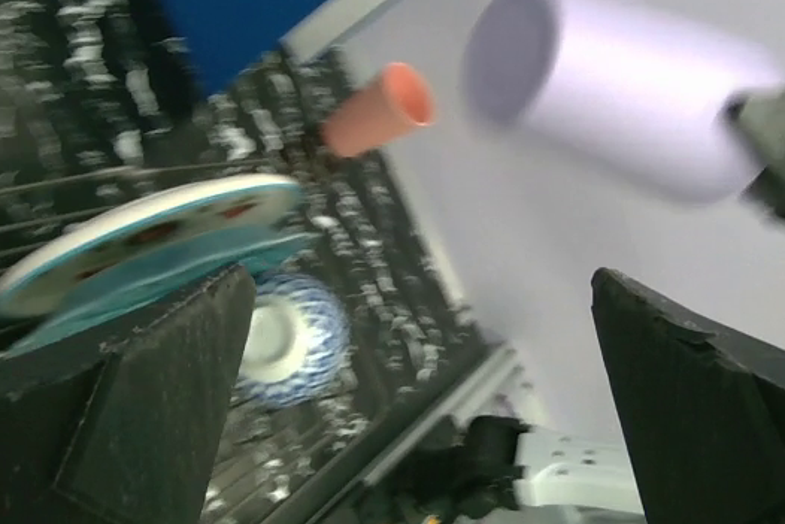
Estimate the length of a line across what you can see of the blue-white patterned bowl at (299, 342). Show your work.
Actual size ≈ 10.8 cm
Opposite edges: (285, 407), (309, 276)
Size in pixels = √((309 - 285)² + (407 - 276)²) = 133 px
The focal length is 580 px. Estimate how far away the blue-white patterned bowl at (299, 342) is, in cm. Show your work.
Distance from the camera = focal length × actual size / size in pixels = 580 × 10.8 / 133 = 47.1 cm
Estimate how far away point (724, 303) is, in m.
0.766
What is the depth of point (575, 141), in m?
0.244
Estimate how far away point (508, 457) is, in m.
0.567
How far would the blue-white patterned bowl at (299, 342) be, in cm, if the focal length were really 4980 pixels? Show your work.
Distance from the camera = focal length × actual size / size in pixels = 4980 × 10.8 / 133 = 404.4 cm
